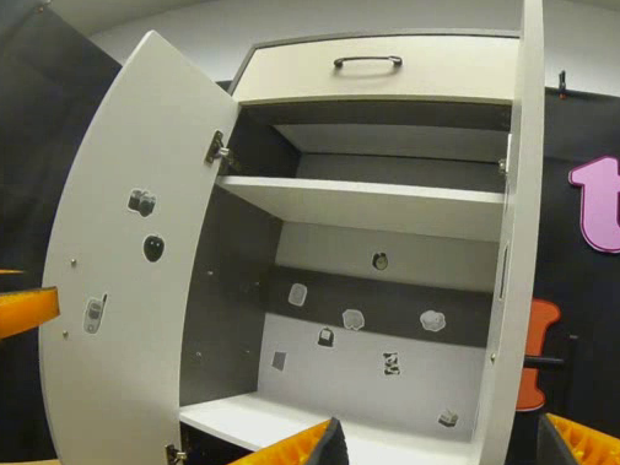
Please identify which of pixel (355, 260) and pixel (337, 61) is nearest the camera.
pixel (337, 61)

Please identify which of pixel (345, 243) and pixel (214, 123) is nearest the camera.
pixel (214, 123)

Please identify which of pixel (463, 265) and pixel (263, 291) is nearest the camera.
pixel (463, 265)

how far away is pixel (204, 112) from the camera in this shot
(Unit: inches) Just the number.
24.4

Distance of pixel (355, 260) relative to pixel (463, 265) in inches? Just the number.
8.6

how far pixel (345, 243) from pixel (337, 61)
(Unit: inches) Just the number.
16.1

